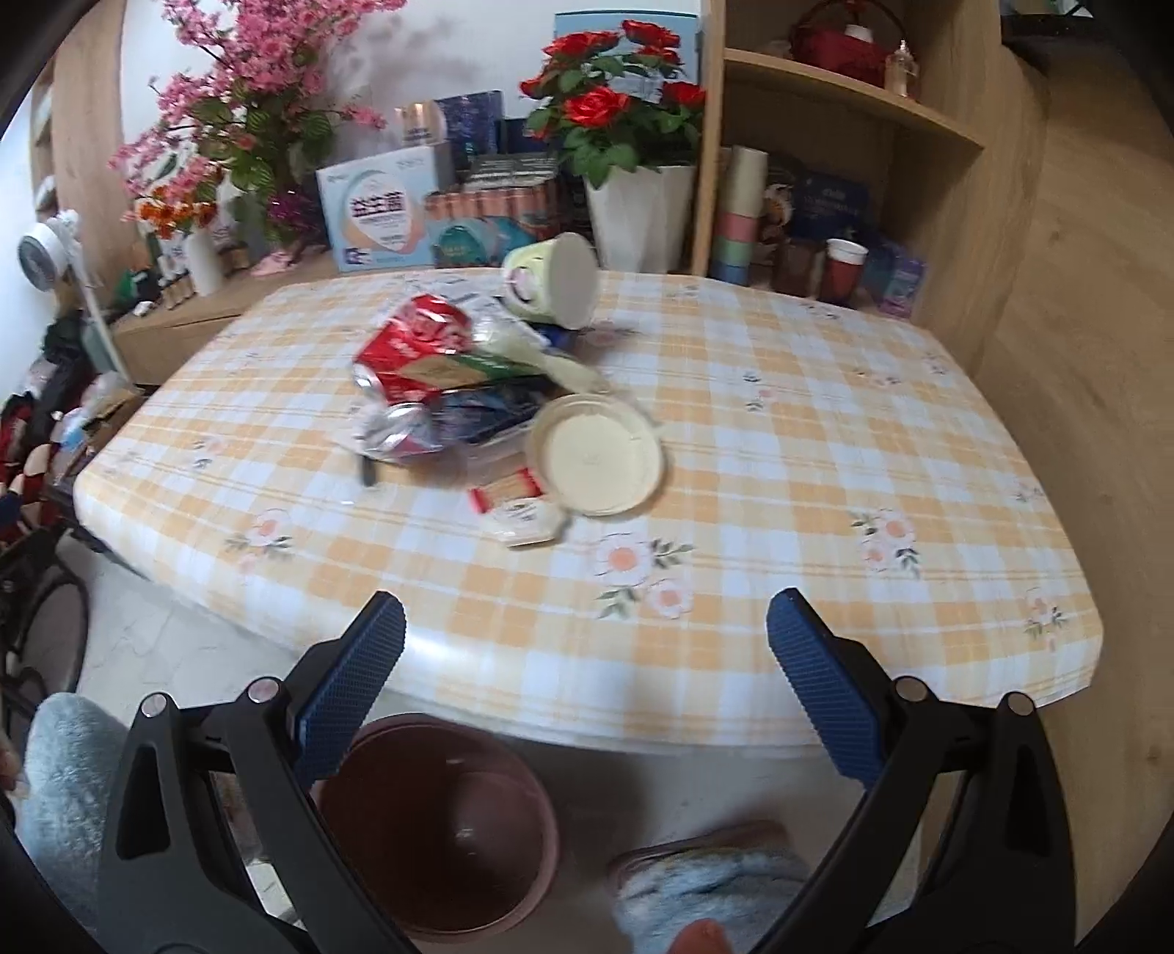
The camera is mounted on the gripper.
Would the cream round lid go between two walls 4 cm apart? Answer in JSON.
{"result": false}
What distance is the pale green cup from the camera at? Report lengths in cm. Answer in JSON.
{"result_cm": 34.5}
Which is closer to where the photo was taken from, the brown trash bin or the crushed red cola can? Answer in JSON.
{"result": "crushed red cola can"}
